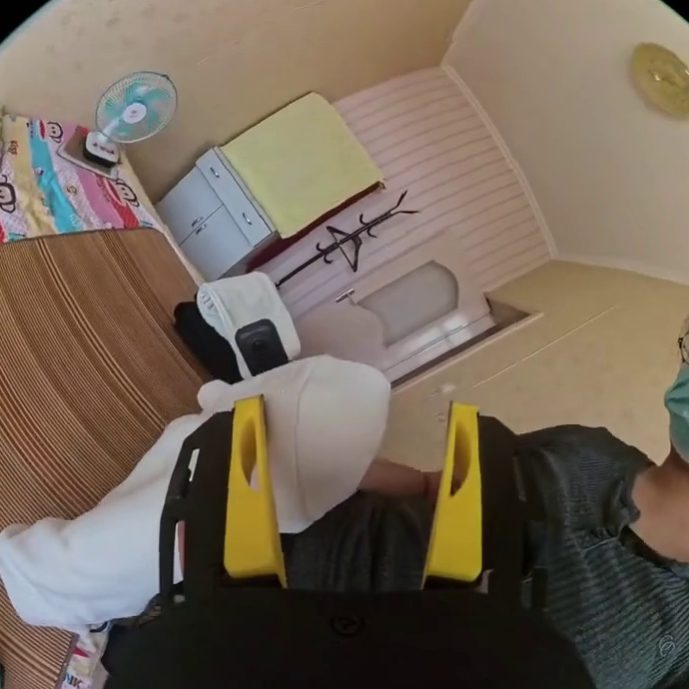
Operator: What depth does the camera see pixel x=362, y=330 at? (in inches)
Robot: 118.7 in.
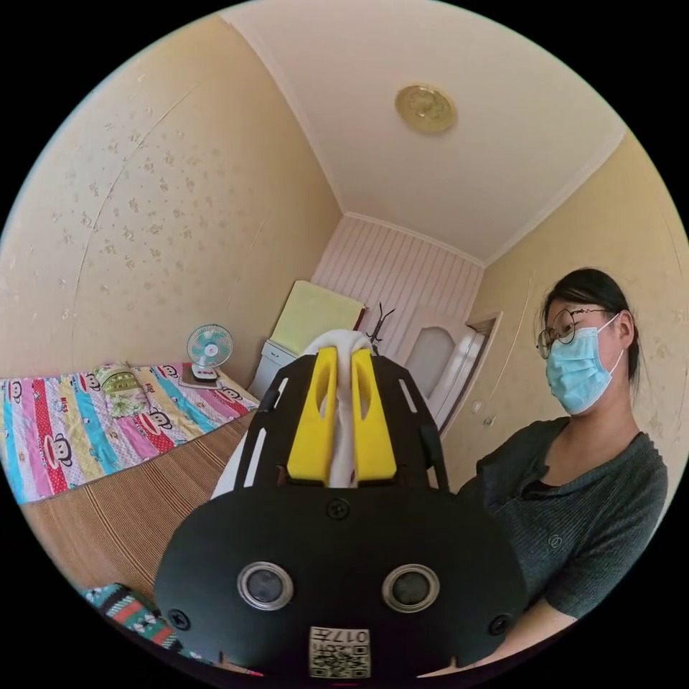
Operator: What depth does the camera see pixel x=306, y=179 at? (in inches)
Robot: 72.2 in.
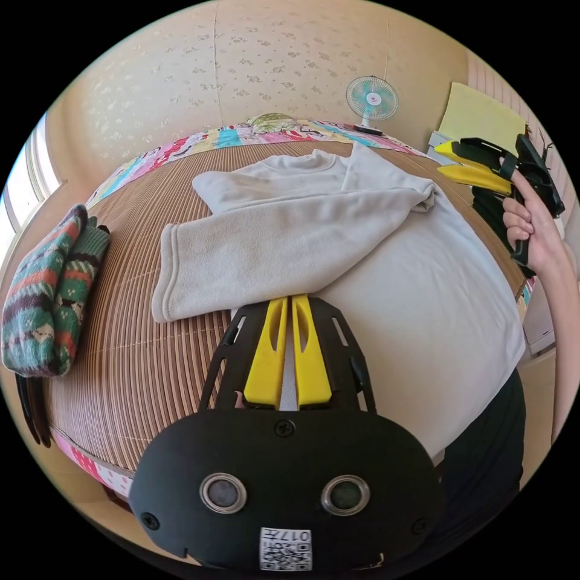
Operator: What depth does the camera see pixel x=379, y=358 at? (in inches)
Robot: 5.3 in.
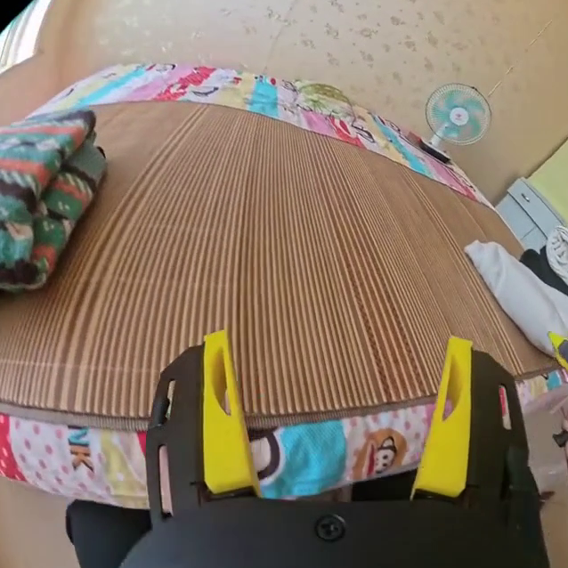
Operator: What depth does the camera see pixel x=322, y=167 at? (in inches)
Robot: 23.4 in.
